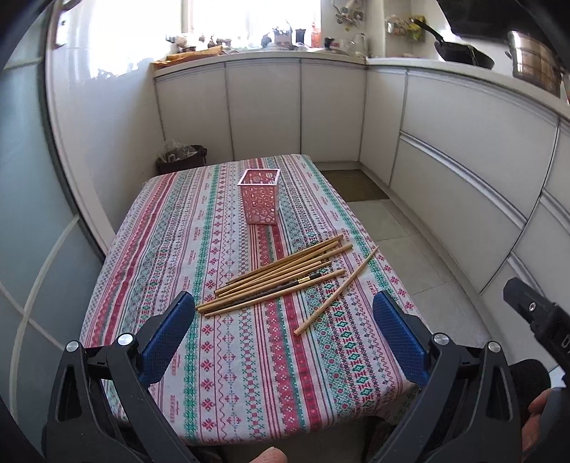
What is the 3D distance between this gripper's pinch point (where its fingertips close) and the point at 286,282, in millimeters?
220

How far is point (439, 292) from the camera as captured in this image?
64.8cm

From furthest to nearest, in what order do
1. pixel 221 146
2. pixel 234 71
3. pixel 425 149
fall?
pixel 221 146 → pixel 234 71 → pixel 425 149

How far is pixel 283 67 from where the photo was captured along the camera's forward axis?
0.911m

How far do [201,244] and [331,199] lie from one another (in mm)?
326

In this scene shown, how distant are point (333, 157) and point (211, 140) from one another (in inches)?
29.76

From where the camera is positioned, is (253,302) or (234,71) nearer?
(253,302)

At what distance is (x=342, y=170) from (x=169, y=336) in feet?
4.771

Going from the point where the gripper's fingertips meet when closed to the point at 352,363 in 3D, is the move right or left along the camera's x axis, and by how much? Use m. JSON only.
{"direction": "right", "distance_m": 0.086}

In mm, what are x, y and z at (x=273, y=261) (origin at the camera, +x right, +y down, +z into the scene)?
(-20, 51, 384)

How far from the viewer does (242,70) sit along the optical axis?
88.9 cm

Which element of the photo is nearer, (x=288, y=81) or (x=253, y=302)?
(x=253, y=302)

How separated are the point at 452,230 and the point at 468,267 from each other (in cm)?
15.6

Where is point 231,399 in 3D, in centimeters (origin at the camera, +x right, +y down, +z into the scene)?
(-6.4, 19.8, 20.1)

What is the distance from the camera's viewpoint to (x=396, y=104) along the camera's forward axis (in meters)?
0.819

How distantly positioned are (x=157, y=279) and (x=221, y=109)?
3.290 feet

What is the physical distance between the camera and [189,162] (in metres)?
0.921

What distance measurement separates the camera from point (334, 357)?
24.4 centimetres

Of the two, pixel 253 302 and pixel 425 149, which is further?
pixel 425 149

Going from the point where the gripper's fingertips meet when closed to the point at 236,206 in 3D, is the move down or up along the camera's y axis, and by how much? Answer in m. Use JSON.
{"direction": "up", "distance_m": 0.098}

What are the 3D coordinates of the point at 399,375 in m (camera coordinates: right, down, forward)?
(0.147, 0.183, 0.210)

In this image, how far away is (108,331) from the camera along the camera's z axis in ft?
0.807

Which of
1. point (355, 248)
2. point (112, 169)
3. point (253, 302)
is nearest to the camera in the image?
point (253, 302)

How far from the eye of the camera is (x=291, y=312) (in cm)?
30.2

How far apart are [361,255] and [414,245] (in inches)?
24.72

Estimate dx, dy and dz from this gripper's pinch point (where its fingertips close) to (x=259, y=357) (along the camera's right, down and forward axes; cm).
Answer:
(-3.3, 12.5, 11.7)

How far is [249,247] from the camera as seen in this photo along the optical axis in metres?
0.412
